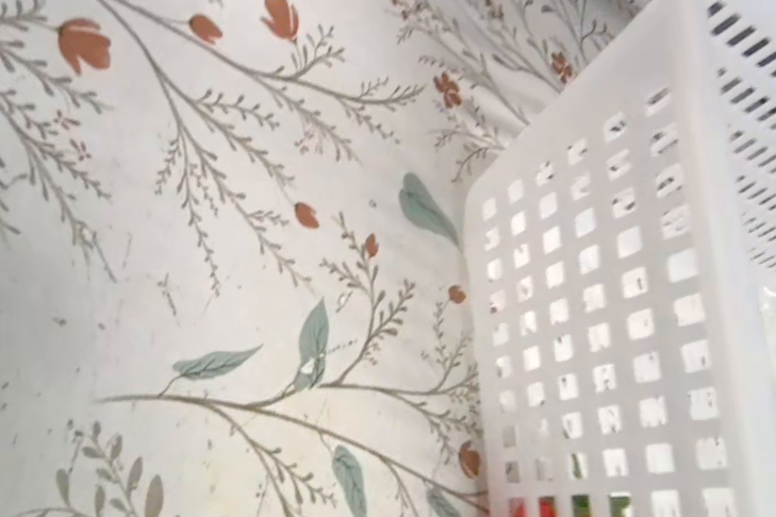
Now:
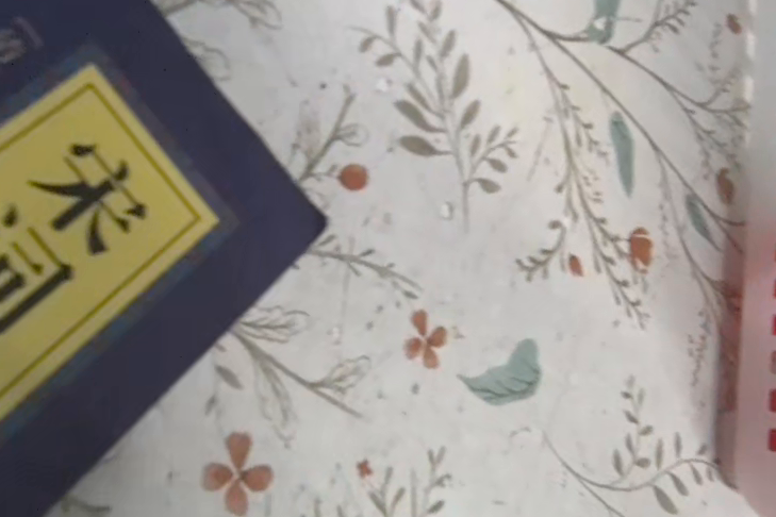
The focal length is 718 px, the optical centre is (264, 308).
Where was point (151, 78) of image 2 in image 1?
out of view
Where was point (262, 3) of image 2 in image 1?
out of view
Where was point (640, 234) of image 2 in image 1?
out of view
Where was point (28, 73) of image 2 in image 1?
out of view
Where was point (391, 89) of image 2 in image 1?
out of view
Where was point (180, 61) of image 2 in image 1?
out of view
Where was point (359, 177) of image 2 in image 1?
out of view
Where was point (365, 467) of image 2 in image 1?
out of view
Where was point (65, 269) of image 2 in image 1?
out of view
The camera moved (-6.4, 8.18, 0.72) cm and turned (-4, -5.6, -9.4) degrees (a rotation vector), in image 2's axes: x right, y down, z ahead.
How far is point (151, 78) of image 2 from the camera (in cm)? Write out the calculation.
Same point in image 1: out of view, so can't triangulate
Estimated depth ≈ 11.4 cm
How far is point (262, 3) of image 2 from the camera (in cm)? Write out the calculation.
Same point in image 1: out of view, so can't triangulate
Estimated depth ≈ 14.8 cm
